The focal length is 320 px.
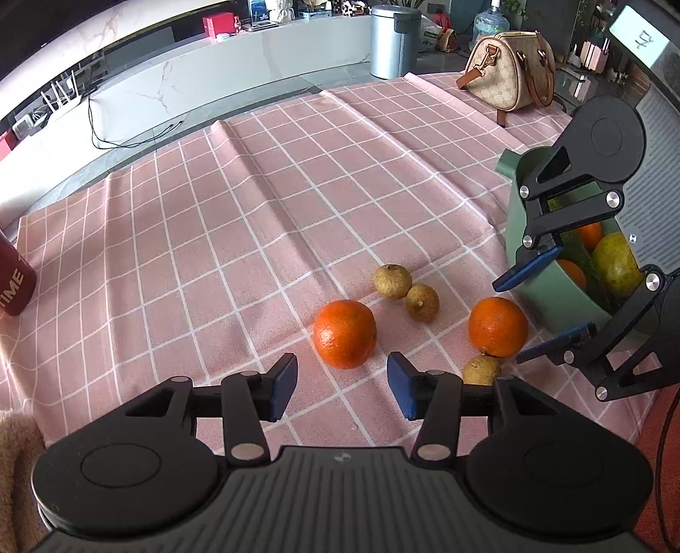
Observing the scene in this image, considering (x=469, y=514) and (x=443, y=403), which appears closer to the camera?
(x=469, y=514)

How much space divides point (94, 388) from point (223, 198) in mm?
219

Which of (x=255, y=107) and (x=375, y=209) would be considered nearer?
(x=375, y=209)

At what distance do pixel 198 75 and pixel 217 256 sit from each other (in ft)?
4.54

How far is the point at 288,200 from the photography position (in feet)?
0.96

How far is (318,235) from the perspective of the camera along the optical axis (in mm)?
267

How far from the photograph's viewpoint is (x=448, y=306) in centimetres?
23.1

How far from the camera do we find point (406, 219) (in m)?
0.28

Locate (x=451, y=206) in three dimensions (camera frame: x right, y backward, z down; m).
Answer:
(0.106, -0.288, -0.075)

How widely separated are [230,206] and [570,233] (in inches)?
12.04

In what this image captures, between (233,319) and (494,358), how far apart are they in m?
0.19

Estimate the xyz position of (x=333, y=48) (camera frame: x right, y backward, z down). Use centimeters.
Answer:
(-4.5, -135.4, -125.7)

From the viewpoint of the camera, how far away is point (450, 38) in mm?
1620

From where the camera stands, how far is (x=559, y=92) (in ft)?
5.19

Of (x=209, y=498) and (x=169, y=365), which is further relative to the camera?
(x=169, y=365)

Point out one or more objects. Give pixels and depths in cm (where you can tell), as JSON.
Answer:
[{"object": "beige handbag", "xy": [507, 72], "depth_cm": 35.2}, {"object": "red bottle", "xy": [12, 280]}, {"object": "green bowl", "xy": [548, 292], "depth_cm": 17.3}, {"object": "pink checked tablecloth", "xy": [255, 204], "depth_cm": 28.7}]

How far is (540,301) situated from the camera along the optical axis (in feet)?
0.61

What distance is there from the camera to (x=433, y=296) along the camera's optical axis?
213 millimetres
